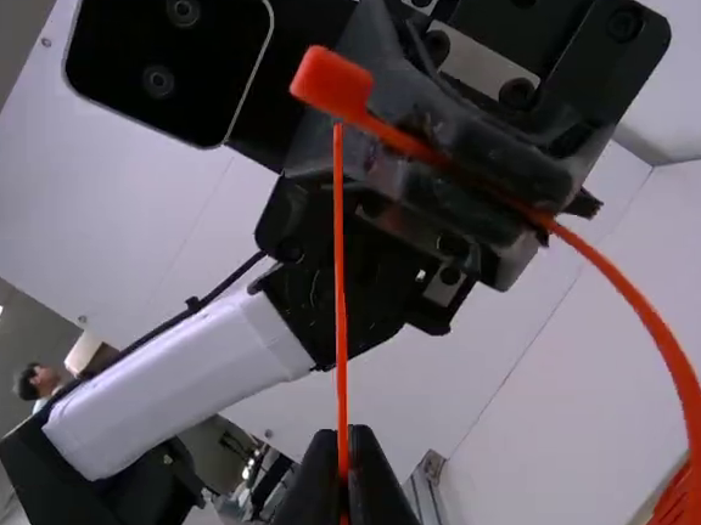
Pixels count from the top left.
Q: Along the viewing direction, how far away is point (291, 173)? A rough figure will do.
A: About 5 inches
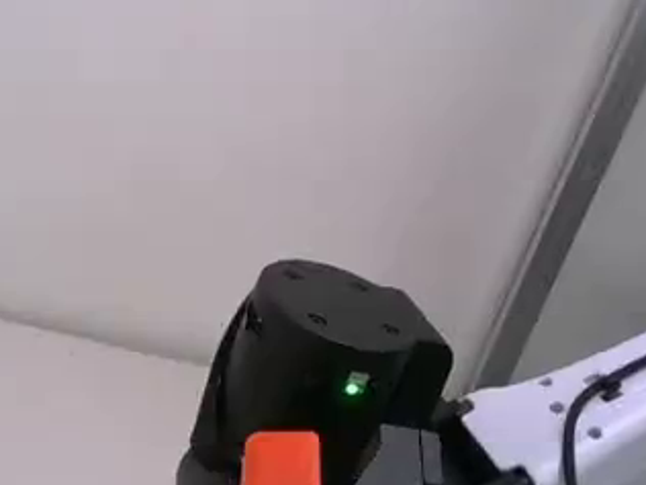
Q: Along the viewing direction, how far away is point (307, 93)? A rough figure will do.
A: About 36 inches
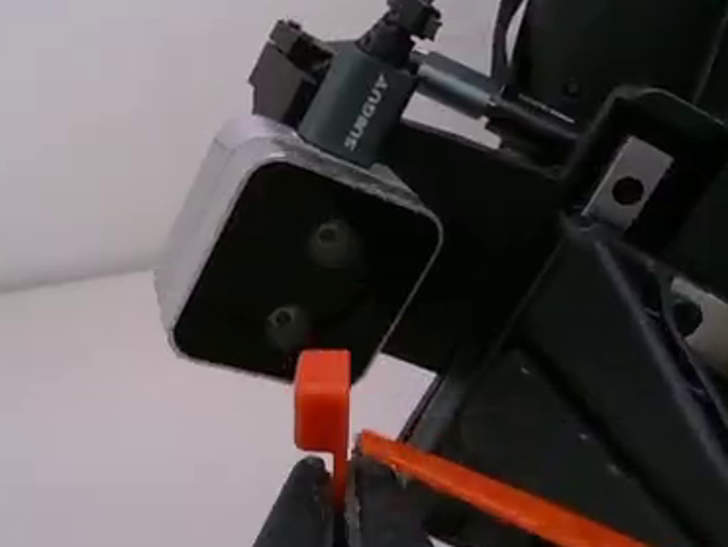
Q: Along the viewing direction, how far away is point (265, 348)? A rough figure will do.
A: About 6 inches
